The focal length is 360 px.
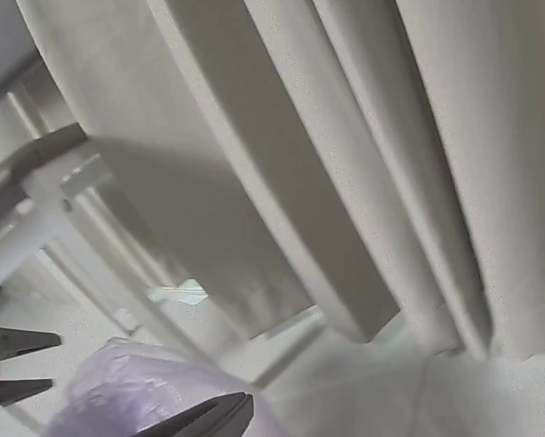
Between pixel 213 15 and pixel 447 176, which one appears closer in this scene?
pixel 447 176

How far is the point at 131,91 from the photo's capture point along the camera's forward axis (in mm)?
451

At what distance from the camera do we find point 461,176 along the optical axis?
0.23 meters

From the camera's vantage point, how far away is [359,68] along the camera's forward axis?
8.49 inches

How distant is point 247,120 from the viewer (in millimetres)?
345

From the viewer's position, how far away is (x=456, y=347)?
0.41 metres

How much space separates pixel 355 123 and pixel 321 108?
28mm

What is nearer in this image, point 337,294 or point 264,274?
point 337,294

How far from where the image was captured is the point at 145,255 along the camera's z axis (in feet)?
2.97

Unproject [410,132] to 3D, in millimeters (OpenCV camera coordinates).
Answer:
(93, -61, 233)

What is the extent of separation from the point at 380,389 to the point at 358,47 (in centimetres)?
40.5

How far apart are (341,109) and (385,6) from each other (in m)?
0.08

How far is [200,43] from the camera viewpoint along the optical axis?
0.31 m

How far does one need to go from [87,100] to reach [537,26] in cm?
48.9

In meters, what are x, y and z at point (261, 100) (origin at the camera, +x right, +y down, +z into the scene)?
(-0.014, -0.110, 0.343)

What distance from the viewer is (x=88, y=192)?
84.2 cm

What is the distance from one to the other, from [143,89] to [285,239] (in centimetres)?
25.5

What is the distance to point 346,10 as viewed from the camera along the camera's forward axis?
200mm

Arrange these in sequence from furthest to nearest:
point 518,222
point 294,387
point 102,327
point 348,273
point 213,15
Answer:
point 102,327 > point 294,387 > point 348,273 > point 213,15 > point 518,222

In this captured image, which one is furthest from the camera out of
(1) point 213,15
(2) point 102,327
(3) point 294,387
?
(2) point 102,327

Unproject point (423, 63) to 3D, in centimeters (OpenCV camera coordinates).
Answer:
(8.6, -9.6, 19.7)

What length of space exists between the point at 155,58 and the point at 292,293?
0.39 metres

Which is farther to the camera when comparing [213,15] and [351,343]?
[351,343]
